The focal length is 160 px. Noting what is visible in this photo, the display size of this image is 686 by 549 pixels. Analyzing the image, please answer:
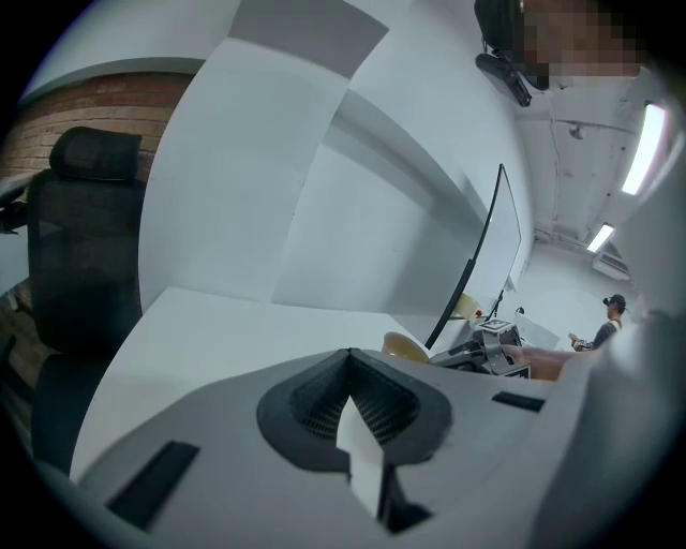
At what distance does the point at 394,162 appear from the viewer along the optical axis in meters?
0.641

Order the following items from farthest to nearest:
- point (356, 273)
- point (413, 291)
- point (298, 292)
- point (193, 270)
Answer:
point (413, 291) > point (356, 273) > point (298, 292) > point (193, 270)

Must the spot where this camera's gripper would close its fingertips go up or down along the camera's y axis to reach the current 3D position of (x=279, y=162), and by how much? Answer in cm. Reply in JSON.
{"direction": "up", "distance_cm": 32.5}

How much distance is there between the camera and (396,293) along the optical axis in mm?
949

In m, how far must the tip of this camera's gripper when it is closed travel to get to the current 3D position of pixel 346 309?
0.739

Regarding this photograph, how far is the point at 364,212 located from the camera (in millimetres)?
678

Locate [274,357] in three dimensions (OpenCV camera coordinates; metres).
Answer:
(-0.132, 0.169, 0.281)

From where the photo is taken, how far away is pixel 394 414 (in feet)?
0.209

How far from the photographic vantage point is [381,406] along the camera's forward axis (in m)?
0.073

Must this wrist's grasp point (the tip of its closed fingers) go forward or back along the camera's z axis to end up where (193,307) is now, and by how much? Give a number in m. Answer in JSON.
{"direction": "forward", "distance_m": 0.181}

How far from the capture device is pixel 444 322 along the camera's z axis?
714 mm

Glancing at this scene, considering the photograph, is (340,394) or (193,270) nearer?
(340,394)

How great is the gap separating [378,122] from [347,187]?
27.6 cm

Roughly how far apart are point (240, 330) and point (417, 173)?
96.3 cm

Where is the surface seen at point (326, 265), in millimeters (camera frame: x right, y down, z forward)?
(-70, -27, 694)

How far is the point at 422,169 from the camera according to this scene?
2.184 ft

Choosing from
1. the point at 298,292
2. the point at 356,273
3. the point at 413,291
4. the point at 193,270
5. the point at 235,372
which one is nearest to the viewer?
the point at 235,372

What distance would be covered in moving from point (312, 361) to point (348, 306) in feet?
2.478

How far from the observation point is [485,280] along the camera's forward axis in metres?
0.958

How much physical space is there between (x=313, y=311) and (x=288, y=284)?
208 millimetres

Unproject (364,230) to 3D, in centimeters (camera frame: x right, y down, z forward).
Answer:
(10.1, -18.7, 70.8)

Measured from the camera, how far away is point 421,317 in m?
1.199

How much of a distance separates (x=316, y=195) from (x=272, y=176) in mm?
241

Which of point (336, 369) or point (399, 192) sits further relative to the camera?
point (399, 192)

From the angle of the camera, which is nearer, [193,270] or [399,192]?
[193,270]

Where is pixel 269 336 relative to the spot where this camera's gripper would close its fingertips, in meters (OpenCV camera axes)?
(-0.171, 0.092, 0.220)

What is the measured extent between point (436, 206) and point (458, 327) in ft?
5.471
